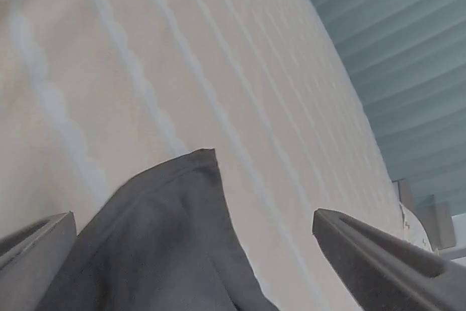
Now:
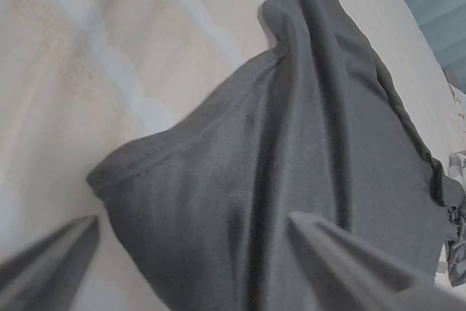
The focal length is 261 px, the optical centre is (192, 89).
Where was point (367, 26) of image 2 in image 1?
[283, 222]
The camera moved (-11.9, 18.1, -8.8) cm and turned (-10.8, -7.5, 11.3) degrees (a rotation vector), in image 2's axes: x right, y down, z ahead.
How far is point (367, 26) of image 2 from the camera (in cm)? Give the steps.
Same point in image 1: (283, 222)
Lens distortion: too large to triangulate
Estimated depth: about 37.7 cm
